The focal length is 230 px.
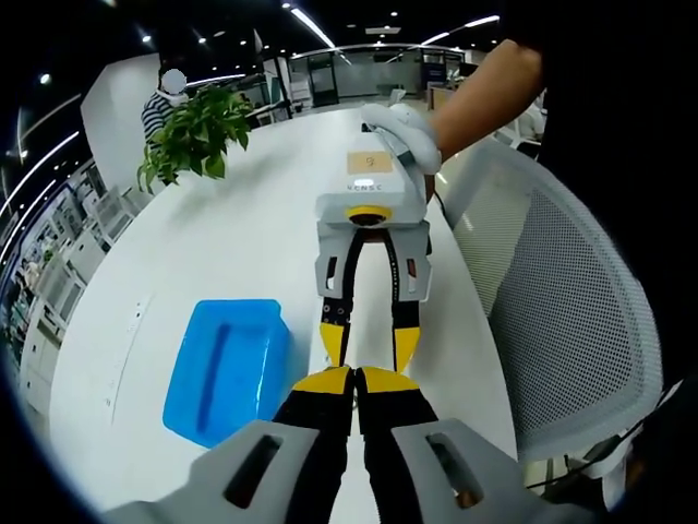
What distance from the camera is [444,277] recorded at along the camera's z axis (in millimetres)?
295

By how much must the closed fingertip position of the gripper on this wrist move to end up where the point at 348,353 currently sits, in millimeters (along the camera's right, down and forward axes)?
(-9, 40, 123)

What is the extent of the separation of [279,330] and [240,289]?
13.4 cm

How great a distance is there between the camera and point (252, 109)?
0.534 metres

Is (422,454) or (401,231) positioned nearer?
(422,454)

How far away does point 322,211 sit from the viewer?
0.443 feet

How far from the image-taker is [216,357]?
0.239 metres

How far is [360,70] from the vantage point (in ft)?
13.996

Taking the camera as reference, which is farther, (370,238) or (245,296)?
(245,296)

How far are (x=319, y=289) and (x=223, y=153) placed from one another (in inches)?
22.19

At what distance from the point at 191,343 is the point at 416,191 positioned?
0.280m

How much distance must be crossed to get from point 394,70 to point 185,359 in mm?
6460

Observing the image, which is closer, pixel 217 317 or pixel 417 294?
pixel 417 294

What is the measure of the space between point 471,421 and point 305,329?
0.214 m

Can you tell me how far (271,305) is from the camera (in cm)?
23.3

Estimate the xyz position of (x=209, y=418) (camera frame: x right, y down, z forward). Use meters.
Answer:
(-0.166, 0.179, 0.181)

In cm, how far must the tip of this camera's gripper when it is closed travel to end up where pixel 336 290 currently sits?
8.4

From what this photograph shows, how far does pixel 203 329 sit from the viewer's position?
0.238m

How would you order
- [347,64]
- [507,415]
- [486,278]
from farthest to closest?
[347,64]
[486,278]
[507,415]

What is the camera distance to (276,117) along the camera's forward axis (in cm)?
184.9

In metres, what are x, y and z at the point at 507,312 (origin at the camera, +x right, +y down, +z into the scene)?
(0.199, 0.064, 0.245)

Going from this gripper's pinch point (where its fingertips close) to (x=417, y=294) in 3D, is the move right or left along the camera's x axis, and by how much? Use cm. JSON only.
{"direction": "right", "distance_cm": 4.7}

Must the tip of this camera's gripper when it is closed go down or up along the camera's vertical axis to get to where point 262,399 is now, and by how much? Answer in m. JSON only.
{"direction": "down", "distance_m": 0.063}

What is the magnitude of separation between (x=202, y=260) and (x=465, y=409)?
0.486 m

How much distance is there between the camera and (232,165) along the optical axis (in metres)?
0.823

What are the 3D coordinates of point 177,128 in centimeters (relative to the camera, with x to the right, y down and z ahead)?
(-48.5, -37.0, 40.8)

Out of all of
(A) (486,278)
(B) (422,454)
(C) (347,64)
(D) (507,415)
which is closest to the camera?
(B) (422,454)
